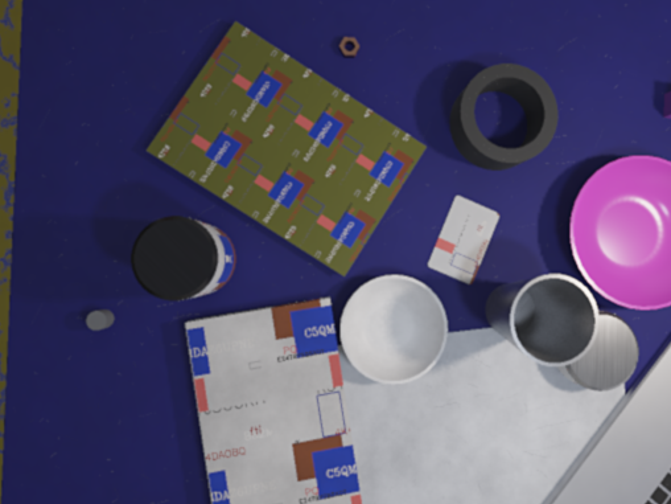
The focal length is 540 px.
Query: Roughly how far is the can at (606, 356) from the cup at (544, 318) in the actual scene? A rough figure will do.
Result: approximately 76mm
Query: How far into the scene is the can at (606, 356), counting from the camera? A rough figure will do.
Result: approximately 564mm
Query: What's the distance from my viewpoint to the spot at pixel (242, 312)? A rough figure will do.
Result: approximately 586mm
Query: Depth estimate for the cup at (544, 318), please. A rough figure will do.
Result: approximately 571mm
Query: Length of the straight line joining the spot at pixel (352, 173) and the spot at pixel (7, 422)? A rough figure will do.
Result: approximately 434mm
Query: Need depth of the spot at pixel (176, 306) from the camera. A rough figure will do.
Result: approximately 585mm
